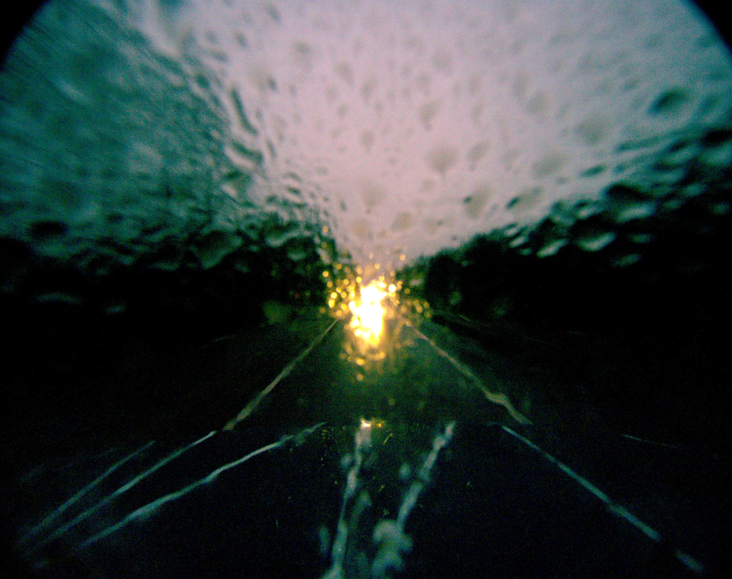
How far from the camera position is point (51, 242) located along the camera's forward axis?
7.90 meters

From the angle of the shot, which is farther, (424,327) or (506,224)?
(506,224)

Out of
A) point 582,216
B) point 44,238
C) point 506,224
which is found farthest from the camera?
point 506,224

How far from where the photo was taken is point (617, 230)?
1672cm

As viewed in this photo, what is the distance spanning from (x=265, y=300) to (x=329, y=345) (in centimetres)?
1681

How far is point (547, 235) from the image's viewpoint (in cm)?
2270

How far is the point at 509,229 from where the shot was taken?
3213 cm

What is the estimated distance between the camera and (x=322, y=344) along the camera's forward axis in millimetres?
8153

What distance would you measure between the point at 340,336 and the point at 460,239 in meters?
38.7

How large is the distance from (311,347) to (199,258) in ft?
48.3

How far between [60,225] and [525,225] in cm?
3767

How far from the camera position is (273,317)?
20153 millimetres

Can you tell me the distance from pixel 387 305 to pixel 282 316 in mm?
10686

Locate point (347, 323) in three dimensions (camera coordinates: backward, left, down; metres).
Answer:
(-13.21, 1.02, 1.57)

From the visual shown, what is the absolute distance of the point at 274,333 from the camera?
37.2 feet

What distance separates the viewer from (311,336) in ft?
31.9

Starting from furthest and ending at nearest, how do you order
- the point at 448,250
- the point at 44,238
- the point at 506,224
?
the point at 448,250, the point at 506,224, the point at 44,238

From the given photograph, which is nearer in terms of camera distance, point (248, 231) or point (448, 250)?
point (248, 231)

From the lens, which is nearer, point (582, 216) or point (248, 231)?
point (248, 231)

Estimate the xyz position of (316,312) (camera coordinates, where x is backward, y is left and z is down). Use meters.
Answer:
(-21.26, 4.25, 1.66)

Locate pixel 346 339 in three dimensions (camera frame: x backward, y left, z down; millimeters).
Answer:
(-8905, 729, 1633)

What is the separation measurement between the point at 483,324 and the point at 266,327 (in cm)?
1110

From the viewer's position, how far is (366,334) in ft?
31.1
